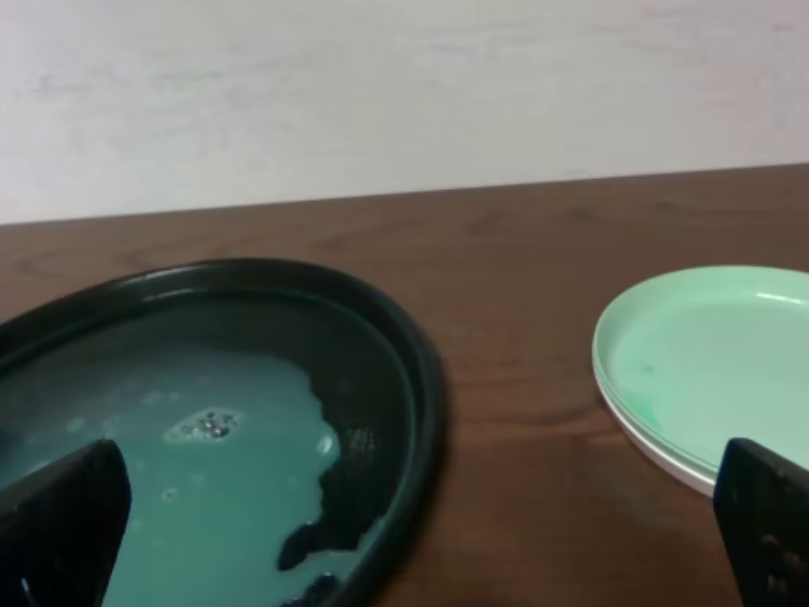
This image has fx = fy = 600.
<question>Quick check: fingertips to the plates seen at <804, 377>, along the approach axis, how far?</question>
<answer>Approx. 19.9cm.</answer>
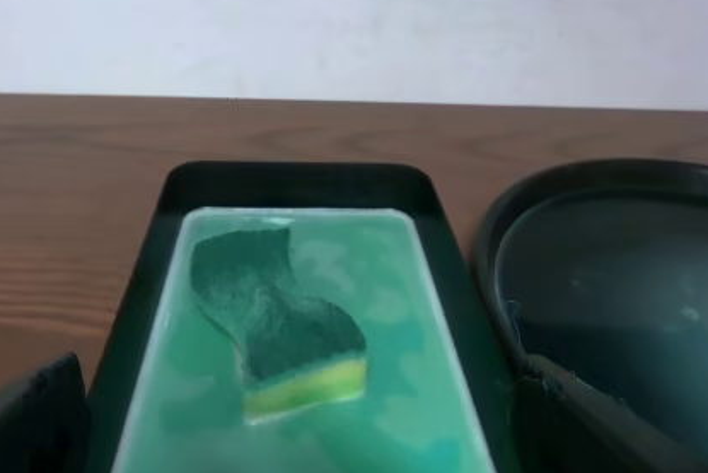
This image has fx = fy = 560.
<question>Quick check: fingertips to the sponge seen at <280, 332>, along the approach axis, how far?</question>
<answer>Approx. 14.9cm.</answer>
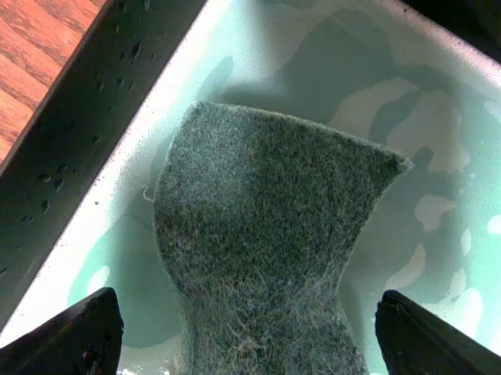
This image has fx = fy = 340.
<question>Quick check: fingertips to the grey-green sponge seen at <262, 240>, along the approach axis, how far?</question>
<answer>Approx. 0.6cm.</answer>
